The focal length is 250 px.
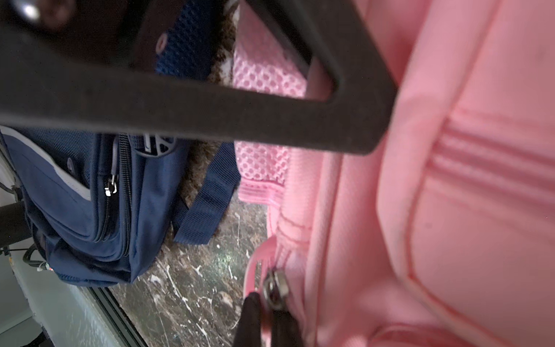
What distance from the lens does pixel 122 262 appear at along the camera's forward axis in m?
0.24

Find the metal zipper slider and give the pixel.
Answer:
[276,288]

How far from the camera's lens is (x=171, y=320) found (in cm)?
26.3

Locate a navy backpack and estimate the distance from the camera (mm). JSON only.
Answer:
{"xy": [76, 198], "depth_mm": 205}

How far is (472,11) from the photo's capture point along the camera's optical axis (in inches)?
1.85

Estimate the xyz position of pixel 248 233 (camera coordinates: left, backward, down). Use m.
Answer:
(0.021, -0.172, 0.039)

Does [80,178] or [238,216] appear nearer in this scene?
[238,216]

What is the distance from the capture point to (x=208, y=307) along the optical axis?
220mm

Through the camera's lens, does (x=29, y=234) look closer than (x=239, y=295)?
No

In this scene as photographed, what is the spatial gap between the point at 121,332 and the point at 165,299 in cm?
17.1

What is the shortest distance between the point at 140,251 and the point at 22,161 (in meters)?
0.22

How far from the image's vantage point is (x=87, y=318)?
420 mm

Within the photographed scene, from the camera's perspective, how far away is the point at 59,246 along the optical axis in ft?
0.87

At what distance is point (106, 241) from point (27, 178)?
144mm

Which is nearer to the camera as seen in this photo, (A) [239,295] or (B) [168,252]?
(A) [239,295]

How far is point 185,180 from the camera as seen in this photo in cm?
19.5

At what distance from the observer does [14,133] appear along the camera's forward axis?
0.27 m

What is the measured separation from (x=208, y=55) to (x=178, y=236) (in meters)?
0.12

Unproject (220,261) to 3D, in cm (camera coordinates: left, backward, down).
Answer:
(4.6, -19.6, 6.6)
